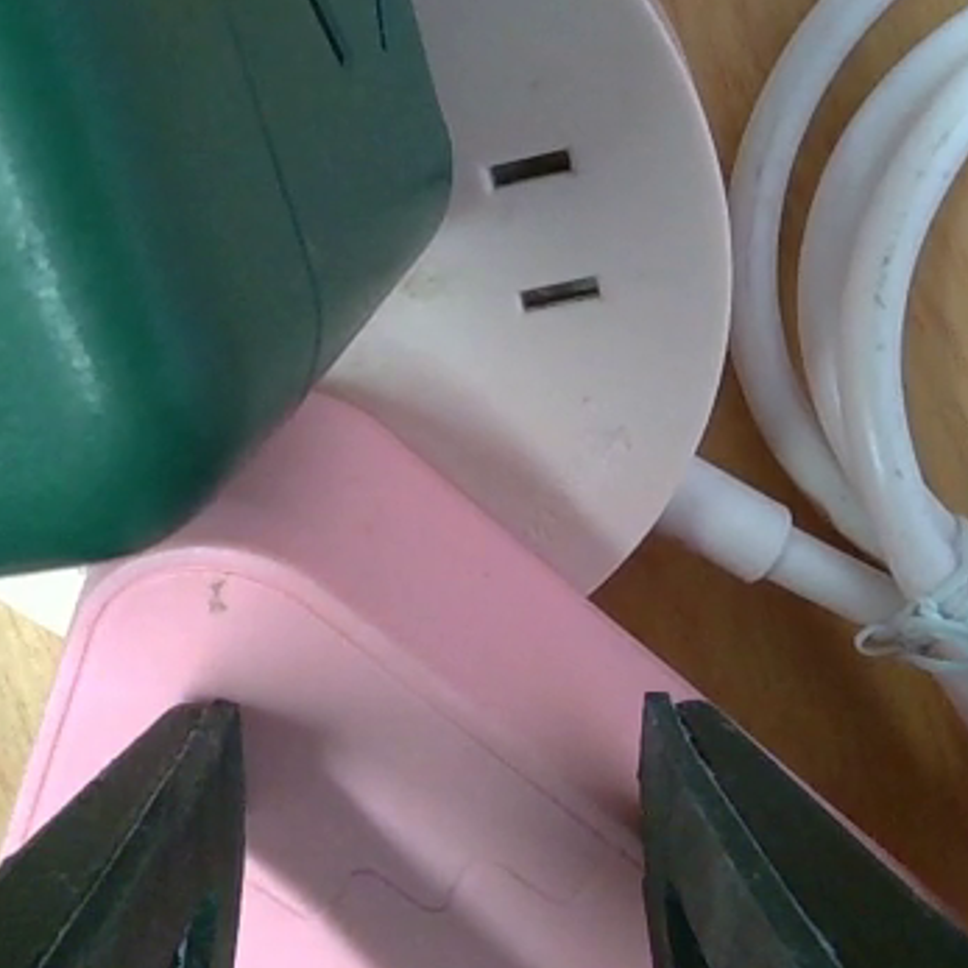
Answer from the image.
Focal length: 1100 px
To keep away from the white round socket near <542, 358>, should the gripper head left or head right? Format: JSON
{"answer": "left"}
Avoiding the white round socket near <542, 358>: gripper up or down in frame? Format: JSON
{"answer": "down"}
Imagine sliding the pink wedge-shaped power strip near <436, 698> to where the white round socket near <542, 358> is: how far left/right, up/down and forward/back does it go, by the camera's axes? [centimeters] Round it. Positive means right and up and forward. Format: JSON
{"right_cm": 1, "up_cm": 3, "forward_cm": 1}
